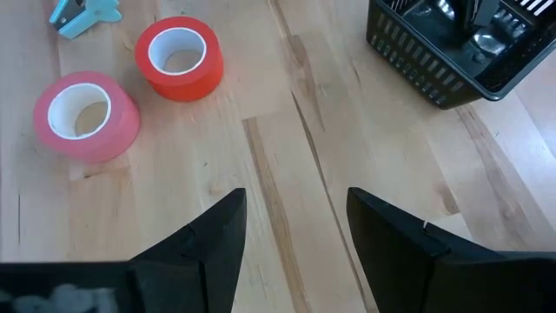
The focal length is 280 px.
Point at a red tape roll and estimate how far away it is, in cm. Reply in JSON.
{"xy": [178, 34], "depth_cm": 21.6}
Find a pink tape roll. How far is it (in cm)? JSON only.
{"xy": [83, 88], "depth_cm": 20.1}
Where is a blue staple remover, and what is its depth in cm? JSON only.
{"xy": [78, 13], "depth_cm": 22.8}
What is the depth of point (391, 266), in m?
0.078
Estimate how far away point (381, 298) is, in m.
0.088
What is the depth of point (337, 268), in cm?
18.8
